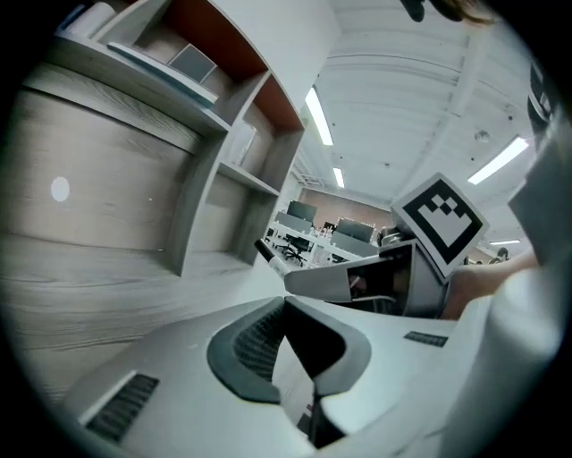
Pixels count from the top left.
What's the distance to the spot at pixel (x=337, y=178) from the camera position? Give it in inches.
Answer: 143 inches
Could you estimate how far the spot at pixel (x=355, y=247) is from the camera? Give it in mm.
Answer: 2085 millimeters
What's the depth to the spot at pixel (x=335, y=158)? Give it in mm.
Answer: 3238 millimeters
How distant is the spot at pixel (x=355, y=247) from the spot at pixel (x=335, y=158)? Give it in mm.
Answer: 2437 millimeters
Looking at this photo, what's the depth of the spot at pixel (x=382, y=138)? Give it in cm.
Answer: 186 centimeters
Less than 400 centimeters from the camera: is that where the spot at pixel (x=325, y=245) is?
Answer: yes
